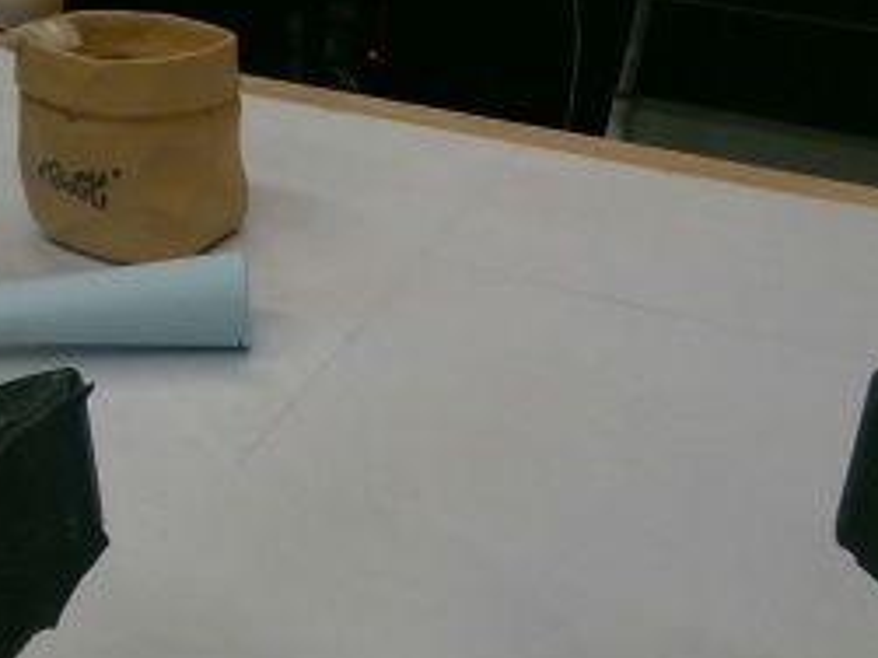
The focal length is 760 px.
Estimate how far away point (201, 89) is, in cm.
25.9
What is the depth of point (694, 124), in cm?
157.3
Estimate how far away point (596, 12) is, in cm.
152.4
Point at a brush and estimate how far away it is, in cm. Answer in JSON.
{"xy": [40, 316], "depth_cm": 22.9}
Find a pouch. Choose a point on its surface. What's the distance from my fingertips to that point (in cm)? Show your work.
Where the fingertips would meet: pixel (464, 418), depth: about 11.2 cm
Pouch: pixel (131, 134), depth: about 25.6 cm
Forward = object depth - fingertip depth = 25.6 - 11.2 = 14.4 cm
Right of the fingertips: about -10.1 cm
Down from the fingertips: about -8.7 cm
Straight-line distance = sqrt(forward^2 + right^2 + down^2) = sqrt(14.4^2 + (-10.1)^2 + (-8.7)^2) = 19.6 cm
